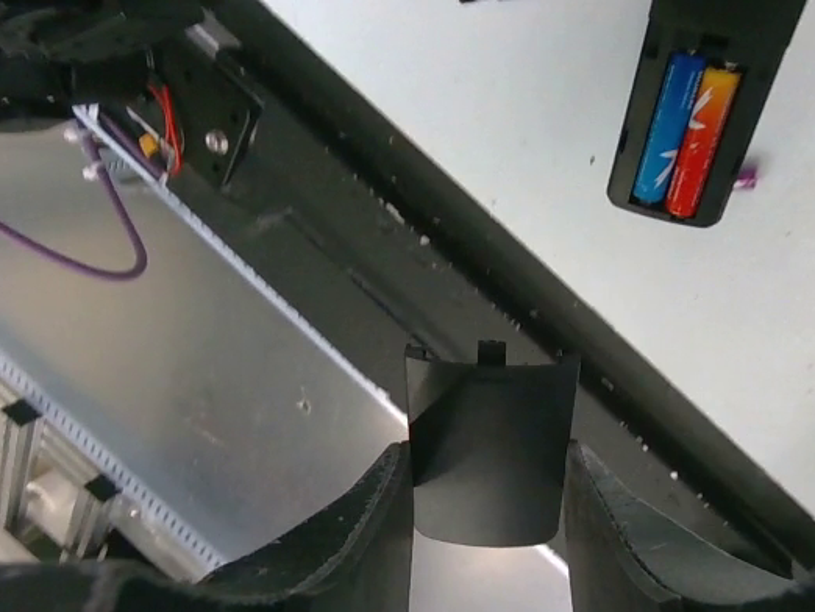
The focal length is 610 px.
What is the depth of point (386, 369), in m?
0.431
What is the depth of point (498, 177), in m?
0.341
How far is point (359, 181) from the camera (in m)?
0.375
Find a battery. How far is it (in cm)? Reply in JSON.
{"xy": [686, 69], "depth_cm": 16.8}
